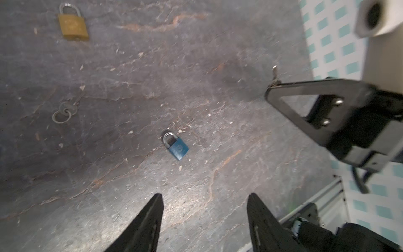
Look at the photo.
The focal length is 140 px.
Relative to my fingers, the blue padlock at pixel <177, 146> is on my left.
